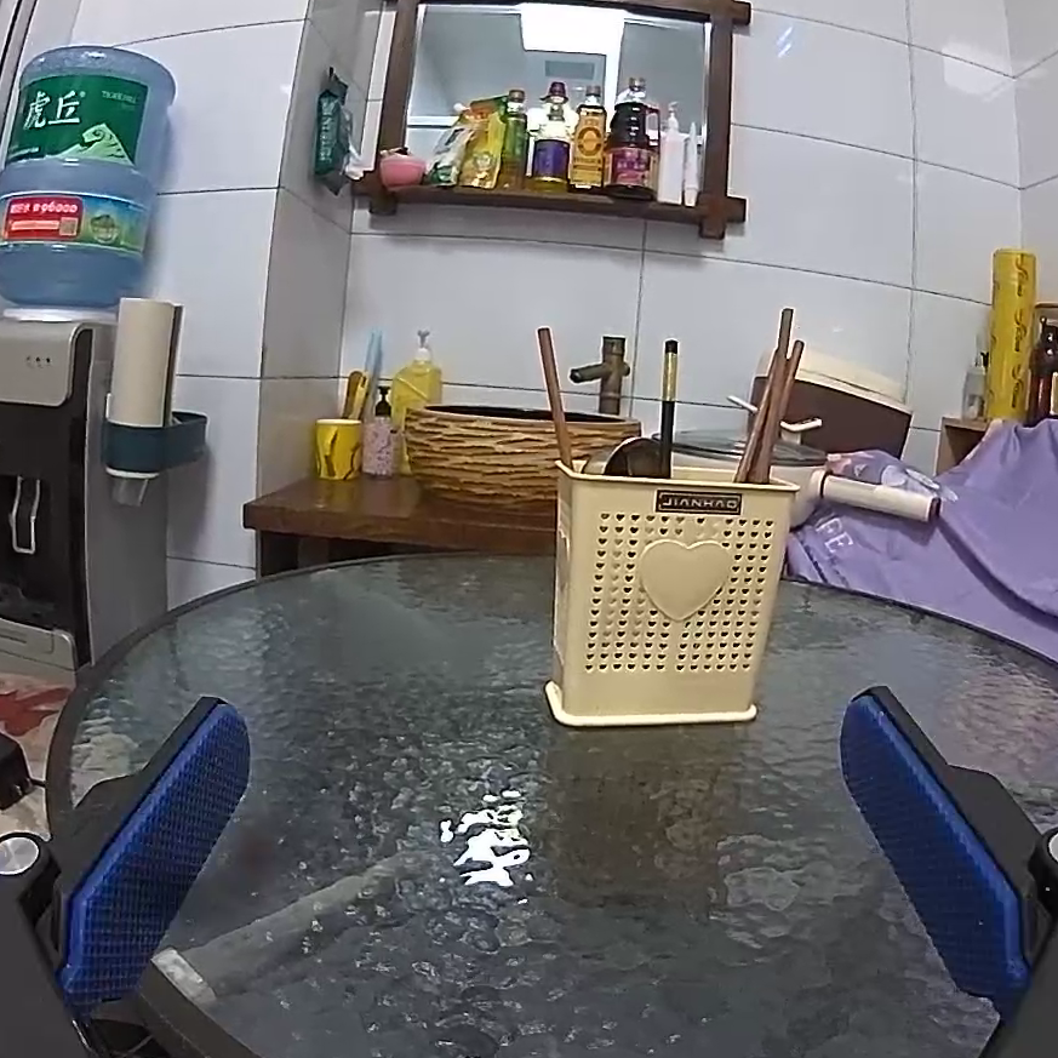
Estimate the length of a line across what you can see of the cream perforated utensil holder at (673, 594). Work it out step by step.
True span: about 13.6 cm
Edges: (555, 592), (773, 604)
Apparent span = sqrt((773 - 555)^2 + (604 - 592)^2) = 218 px
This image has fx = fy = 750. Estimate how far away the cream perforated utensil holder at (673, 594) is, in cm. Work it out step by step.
Distance = focal length * true span / apparent span = 750 * 13.6 / 218 = 46.8 cm
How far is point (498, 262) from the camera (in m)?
1.428
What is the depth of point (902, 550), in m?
0.964
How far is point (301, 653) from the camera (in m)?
0.511
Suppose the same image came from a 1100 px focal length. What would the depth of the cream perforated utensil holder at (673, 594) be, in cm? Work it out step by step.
Distance = focal length * true span / apparent span = 1100 * 13.6 / 218 = 68.6 cm
